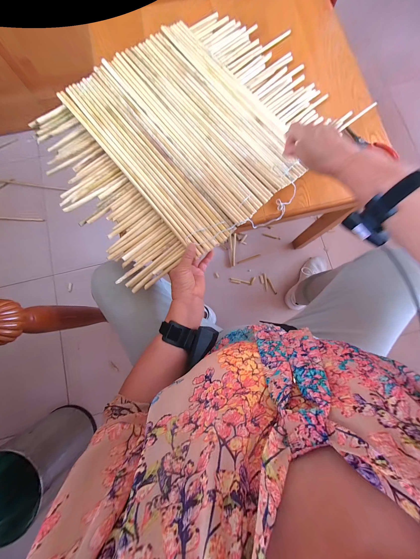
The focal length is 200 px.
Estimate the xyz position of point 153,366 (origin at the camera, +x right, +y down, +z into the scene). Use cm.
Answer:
(-9.4, 14.4, 32.9)

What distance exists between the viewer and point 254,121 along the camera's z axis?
0.443m

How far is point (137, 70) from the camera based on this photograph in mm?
457

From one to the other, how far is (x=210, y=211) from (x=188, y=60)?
1.249 feet

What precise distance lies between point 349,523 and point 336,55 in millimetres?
836

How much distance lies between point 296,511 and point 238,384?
0.306ft

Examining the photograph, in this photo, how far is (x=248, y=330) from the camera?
1.198 ft

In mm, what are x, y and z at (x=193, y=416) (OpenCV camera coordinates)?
(-17, 137, 199)

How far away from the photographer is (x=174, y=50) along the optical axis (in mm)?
468

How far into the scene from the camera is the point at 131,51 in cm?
46.7

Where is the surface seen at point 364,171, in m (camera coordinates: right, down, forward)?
(0.219, -0.154, 0.281)

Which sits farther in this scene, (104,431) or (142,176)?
(142,176)

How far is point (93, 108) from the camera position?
1.468 feet

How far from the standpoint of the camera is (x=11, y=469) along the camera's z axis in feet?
1.874

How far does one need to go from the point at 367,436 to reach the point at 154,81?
695mm

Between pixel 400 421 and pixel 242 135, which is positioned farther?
pixel 242 135

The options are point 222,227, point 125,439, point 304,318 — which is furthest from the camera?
point 304,318

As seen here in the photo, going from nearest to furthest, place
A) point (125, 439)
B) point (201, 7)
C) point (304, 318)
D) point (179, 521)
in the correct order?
1. point (179, 521)
2. point (125, 439)
3. point (304, 318)
4. point (201, 7)

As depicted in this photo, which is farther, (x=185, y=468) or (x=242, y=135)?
(x=242, y=135)

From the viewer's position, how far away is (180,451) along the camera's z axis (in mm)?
173

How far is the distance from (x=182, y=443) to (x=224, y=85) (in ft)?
2.175

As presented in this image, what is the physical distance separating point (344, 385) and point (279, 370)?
0.199ft

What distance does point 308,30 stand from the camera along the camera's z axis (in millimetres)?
507
